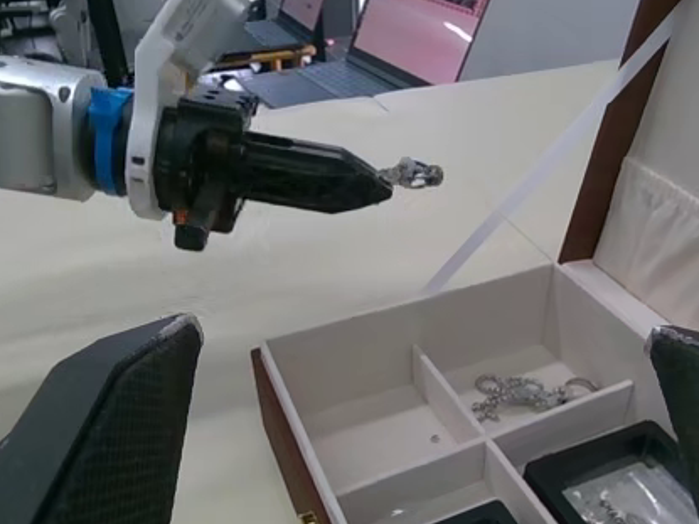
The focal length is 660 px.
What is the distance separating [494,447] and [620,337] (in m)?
0.08

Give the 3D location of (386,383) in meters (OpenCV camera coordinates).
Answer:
(0.019, 0.062, 0.331)

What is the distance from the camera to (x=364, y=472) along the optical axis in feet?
0.96

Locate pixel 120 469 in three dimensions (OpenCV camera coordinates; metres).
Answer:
(-0.025, 0.022, 0.071)

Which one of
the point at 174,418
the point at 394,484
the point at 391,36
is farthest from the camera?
the point at 391,36

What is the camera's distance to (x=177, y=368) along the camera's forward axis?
91mm

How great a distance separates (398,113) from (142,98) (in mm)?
440

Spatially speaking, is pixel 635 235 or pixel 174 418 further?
pixel 635 235

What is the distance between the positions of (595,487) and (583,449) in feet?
0.05

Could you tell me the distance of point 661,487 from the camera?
26.5 centimetres

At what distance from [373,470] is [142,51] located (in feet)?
0.68

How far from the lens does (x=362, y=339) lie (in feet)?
1.03

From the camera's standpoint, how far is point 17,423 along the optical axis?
0.220 ft

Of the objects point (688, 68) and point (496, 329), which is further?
point (496, 329)

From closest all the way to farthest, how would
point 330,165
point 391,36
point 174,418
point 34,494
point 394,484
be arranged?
1. point 34,494
2. point 174,418
3. point 394,484
4. point 330,165
5. point 391,36

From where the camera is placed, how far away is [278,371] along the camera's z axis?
0.28 meters

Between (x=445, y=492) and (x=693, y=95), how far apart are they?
0.21 meters

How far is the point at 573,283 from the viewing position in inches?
12.69

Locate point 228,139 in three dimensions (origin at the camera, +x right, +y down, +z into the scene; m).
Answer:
(-0.054, -0.054, 0.297)

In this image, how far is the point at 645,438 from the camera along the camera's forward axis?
278mm

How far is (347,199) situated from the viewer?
1.022 ft

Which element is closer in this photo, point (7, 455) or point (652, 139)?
point (7, 455)
